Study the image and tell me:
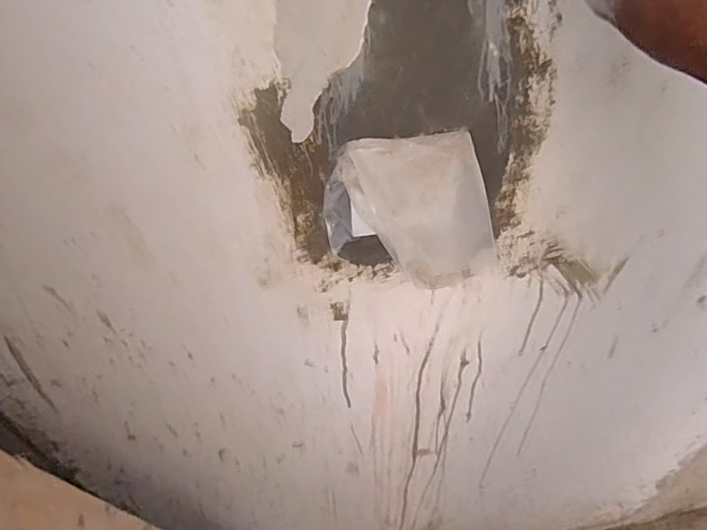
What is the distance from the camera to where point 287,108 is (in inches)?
13.63

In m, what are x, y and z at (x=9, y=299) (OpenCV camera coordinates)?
(-0.283, 0.029, 0.422)

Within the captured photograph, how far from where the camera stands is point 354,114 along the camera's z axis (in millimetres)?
357

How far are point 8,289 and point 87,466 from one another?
0.341 metres

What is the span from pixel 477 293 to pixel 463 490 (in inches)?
20.92

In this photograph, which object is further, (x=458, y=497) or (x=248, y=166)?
(x=458, y=497)

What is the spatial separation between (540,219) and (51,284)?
16.57 inches

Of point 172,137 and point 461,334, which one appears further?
point 461,334

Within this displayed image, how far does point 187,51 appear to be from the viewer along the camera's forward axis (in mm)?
309

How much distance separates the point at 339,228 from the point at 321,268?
0.177 feet

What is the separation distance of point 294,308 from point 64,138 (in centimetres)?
24.1

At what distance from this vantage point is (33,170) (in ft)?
1.136

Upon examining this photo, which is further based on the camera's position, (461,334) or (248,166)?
(461,334)

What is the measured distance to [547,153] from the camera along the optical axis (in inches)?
16.03

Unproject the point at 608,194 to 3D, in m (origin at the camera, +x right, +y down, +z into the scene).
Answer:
(0.223, -0.062, 0.449)

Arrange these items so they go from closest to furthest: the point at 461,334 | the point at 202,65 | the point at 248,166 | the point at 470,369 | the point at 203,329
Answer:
the point at 202,65 → the point at 248,166 → the point at 203,329 → the point at 461,334 → the point at 470,369

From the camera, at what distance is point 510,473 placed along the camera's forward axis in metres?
0.891

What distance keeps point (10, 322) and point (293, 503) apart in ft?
1.869

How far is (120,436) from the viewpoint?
60.5 cm

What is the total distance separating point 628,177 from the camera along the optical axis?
436mm

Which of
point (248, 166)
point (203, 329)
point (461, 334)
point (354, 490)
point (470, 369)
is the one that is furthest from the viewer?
point (354, 490)

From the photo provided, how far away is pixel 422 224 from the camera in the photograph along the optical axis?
1.208 ft

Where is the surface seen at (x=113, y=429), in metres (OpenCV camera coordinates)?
(-0.276, 0.189, 0.592)
